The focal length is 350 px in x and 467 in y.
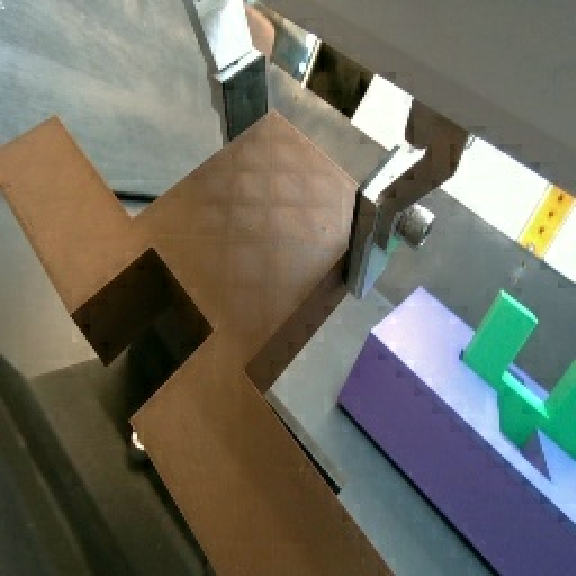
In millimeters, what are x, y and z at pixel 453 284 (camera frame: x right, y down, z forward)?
(245, -3, 498)

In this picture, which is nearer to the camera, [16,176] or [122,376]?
[16,176]

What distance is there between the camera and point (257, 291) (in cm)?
11.1

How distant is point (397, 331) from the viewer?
0.906 feet

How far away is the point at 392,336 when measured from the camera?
0.26m

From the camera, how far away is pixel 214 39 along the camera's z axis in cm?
12.6

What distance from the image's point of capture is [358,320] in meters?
0.42

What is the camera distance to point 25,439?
0.10 m

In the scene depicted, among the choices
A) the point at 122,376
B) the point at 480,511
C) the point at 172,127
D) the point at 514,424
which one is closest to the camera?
the point at 122,376

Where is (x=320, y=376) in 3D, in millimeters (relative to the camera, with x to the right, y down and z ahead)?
(32, 55, 287)

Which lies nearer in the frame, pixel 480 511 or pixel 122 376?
pixel 122 376

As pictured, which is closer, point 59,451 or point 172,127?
point 59,451

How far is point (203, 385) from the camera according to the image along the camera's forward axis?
0.10 metres

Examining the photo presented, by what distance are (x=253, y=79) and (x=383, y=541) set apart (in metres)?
0.19

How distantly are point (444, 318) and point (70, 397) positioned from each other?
14.38 inches

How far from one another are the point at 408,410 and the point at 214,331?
0.18 metres

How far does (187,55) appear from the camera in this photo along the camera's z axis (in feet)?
1.40

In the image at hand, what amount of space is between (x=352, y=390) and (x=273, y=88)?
48.9 cm

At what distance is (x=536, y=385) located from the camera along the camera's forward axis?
0.38m

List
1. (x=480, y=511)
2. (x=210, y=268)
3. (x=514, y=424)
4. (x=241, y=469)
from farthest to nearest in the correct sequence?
(x=514, y=424), (x=480, y=511), (x=210, y=268), (x=241, y=469)

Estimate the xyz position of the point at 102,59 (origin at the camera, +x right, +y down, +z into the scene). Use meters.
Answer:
(-0.166, -0.158, 0.322)

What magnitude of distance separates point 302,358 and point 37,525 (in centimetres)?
21.8

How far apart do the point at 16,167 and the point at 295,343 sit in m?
0.11
